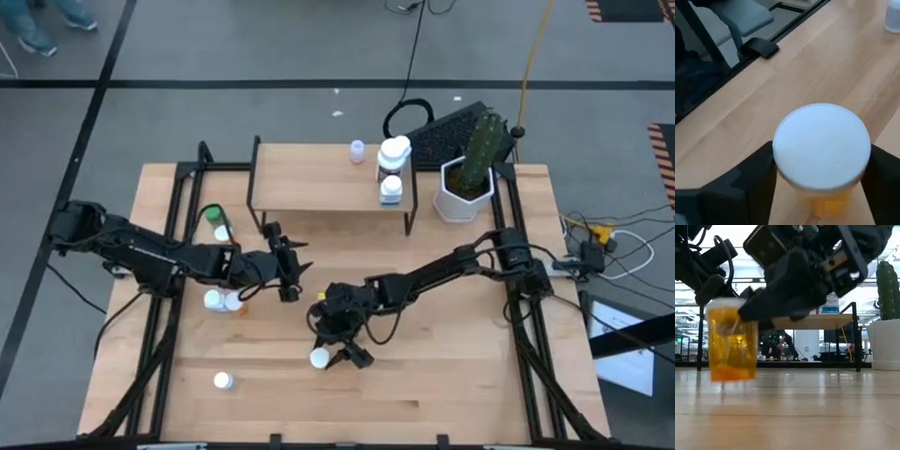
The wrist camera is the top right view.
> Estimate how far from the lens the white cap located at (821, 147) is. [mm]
Its depth is about 88mm.
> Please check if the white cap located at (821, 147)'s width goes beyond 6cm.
No.
